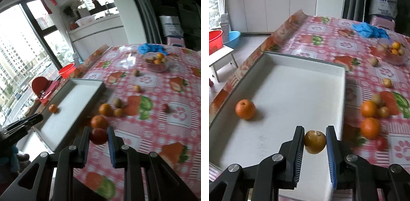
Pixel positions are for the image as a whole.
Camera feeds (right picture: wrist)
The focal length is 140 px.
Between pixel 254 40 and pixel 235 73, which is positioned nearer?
pixel 235 73

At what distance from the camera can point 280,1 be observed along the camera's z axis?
4.223 ft

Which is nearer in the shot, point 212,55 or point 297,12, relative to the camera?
point 297,12

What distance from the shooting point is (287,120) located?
0.26m

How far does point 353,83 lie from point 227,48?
129.0 centimetres

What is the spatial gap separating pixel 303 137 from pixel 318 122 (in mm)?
150

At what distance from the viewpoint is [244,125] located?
0.804 feet

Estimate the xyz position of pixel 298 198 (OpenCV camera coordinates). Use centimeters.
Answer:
(-1.7, 14.1, 17.3)

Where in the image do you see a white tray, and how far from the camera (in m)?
[276, 64], 0.368 m

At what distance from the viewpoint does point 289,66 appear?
36.5cm

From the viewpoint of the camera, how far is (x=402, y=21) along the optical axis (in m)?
1.41

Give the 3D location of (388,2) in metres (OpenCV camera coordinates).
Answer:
(0.780, -0.964, 1.023)

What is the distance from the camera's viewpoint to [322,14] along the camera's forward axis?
49.46 inches

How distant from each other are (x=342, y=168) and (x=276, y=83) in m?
0.27

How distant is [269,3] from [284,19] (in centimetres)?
26.7

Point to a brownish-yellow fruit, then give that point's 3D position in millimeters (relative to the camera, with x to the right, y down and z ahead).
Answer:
(315, 141), at (4, 34, 114)

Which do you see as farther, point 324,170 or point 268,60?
point 268,60

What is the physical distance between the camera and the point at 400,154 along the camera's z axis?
221 mm

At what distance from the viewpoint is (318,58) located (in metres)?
0.41
